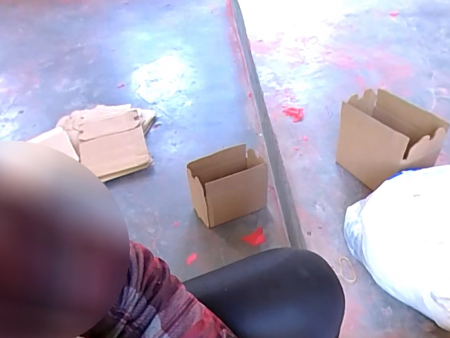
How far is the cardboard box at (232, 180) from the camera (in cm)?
102.5
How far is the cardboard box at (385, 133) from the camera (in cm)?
80.2
